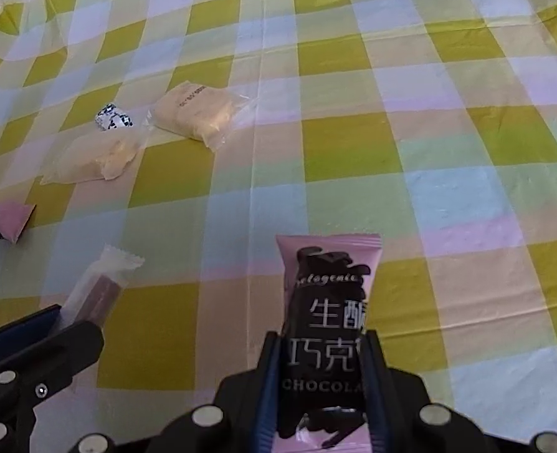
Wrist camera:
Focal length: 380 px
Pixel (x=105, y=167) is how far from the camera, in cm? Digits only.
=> 23.8
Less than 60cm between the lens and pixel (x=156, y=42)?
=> yes
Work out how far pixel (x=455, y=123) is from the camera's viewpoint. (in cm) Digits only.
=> 22.3
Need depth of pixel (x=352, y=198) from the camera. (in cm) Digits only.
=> 20.2
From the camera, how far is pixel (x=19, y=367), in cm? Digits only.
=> 10.0
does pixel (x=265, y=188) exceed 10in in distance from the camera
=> no
